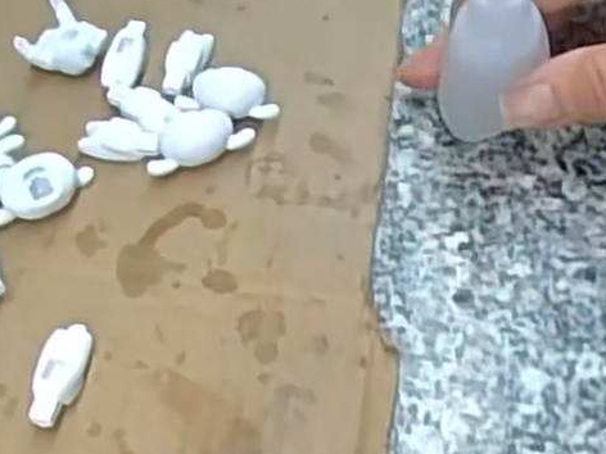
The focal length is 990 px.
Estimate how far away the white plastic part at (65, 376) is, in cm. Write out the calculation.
Edge pixels: (76, 323), (43, 430)
Actual span ≈ 3.1 cm
Span in the image = sqrt((76 - 43)^2 + (430 - 323)^2) = 112 px
Depth = focal length * actual span / span in the image = 990 * 3.1 / 112 = 27.4 cm
